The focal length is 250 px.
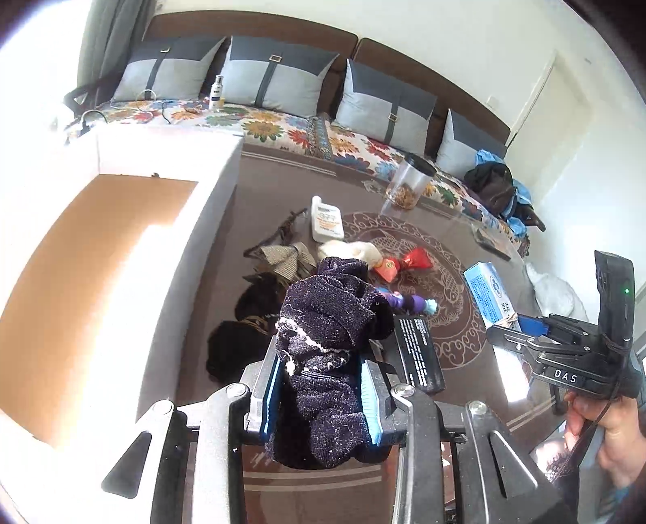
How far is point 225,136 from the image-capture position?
1.083ft

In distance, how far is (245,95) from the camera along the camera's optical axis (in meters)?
0.97

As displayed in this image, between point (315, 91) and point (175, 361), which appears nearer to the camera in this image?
point (175, 361)

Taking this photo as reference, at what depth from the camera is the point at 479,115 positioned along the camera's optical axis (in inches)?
48.84

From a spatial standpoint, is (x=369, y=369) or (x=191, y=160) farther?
(x=191, y=160)

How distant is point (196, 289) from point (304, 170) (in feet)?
1.25

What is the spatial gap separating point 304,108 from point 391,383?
4.184 feet

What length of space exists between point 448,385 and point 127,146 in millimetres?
633

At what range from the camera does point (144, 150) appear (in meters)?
0.32

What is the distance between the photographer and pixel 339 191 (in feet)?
1.69

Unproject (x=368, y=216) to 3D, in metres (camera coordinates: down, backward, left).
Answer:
(-0.091, -0.483, -0.089)

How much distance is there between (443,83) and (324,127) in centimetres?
88.9

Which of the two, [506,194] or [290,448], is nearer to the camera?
[290,448]

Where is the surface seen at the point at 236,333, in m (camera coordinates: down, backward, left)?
(0.062, -0.202, 0.075)

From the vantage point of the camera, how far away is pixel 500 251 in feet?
2.15

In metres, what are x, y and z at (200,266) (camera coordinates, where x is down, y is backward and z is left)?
(0.004, -0.250, 0.133)

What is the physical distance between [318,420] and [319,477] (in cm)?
16.7

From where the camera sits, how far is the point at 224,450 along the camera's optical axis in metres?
0.05

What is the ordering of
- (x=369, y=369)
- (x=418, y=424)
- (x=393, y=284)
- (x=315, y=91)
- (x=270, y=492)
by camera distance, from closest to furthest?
(x=418, y=424) < (x=369, y=369) < (x=270, y=492) < (x=393, y=284) < (x=315, y=91)

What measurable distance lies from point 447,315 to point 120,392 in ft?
1.40

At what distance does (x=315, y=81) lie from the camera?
101.3cm

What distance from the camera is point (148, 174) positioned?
0.35m

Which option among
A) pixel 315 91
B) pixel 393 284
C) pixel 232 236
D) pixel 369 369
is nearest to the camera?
pixel 369 369
